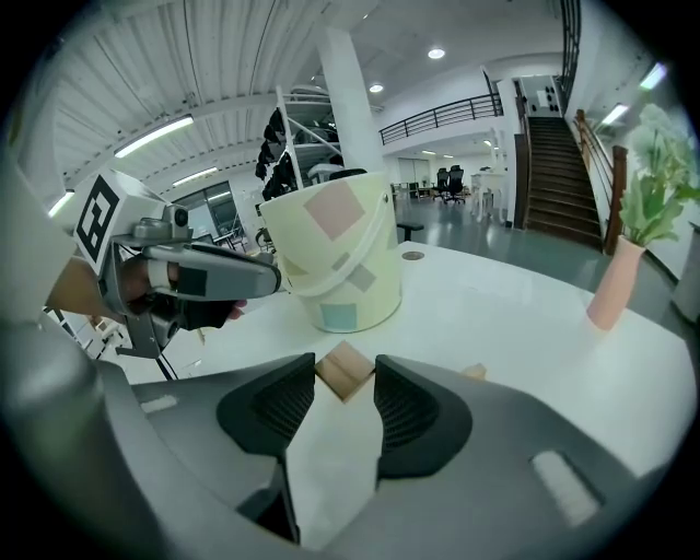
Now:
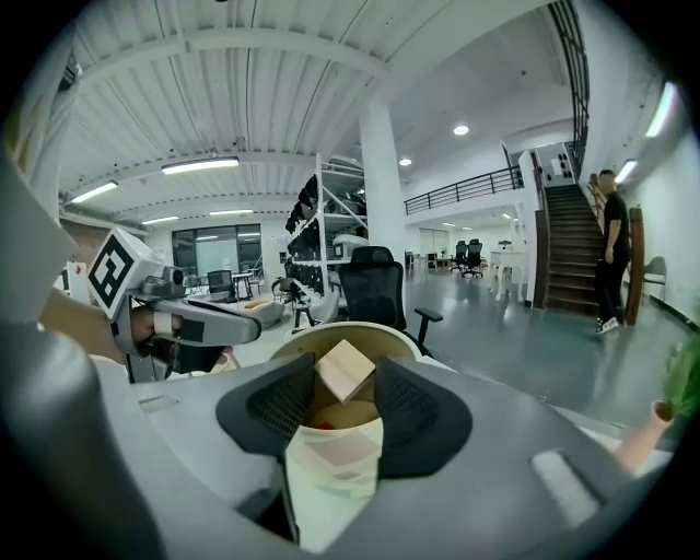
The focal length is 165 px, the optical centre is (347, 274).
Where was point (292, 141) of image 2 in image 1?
[247, 82]
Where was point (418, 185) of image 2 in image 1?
[392, 113]
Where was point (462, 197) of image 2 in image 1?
[441, 123]
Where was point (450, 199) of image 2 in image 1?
[428, 126]
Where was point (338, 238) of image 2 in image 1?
[313, 170]
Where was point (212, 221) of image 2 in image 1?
[178, 192]
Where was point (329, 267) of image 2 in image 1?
hidden
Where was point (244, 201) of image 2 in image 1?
[206, 160]
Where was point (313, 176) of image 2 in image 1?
[276, 110]
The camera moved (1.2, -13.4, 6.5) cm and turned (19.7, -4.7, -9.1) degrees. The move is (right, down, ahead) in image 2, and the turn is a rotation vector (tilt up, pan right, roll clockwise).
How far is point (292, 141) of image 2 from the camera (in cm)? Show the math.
Match in image 1: (247, 82)
Lens distortion: too large to triangulate
Depth by eye ≈ 195.5 cm
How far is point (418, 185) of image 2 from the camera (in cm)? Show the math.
Match in image 1: (392, 113)
Lens distortion: too large to triangulate
Depth by eye ≈ 583.1 cm
